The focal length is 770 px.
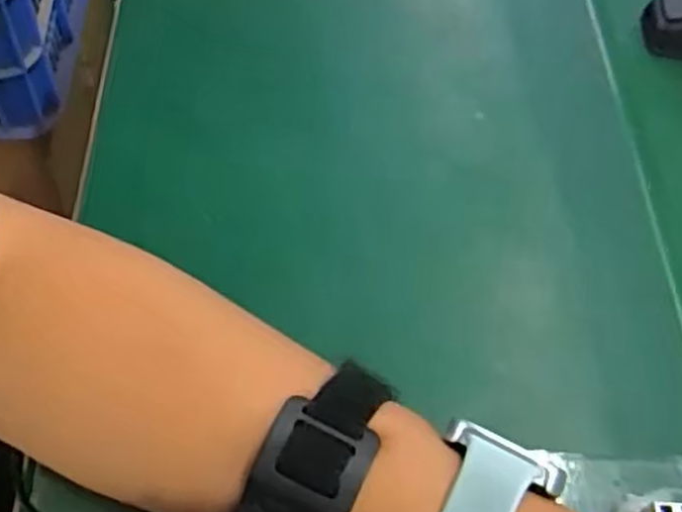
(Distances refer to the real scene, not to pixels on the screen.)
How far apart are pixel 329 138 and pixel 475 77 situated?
0.093 m

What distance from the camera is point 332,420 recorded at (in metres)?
0.265

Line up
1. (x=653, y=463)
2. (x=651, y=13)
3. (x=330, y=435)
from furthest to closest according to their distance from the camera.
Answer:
1. (x=651, y=13)
2. (x=653, y=463)
3. (x=330, y=435)

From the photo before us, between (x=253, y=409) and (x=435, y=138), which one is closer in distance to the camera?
(x=253, y=409)

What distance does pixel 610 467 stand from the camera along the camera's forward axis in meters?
0.333

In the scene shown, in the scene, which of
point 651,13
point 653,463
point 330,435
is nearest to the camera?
point 330,435

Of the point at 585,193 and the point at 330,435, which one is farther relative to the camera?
the point at 585,193

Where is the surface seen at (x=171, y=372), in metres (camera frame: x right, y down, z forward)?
(-0.059, 0.040, 0.269)

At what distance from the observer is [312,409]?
10.49 inches

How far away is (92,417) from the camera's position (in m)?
0.264

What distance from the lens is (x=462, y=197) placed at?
0.415m

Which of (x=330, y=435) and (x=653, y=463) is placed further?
(x=653, y=463)

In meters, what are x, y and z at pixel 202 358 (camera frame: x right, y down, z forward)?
(-0.049, 0.036, 0.273)

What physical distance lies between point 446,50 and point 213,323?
9.86 inches

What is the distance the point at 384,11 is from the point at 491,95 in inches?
3.62

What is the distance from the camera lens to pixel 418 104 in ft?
1.454

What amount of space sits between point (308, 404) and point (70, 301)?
92 millimetres

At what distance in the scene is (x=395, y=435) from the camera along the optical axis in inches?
10.53

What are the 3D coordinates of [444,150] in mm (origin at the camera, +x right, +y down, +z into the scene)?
(57, -59, 428)

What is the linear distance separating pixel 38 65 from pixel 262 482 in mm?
618

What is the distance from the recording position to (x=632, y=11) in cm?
50.7

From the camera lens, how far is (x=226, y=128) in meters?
0.440

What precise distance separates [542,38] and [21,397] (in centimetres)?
34.1
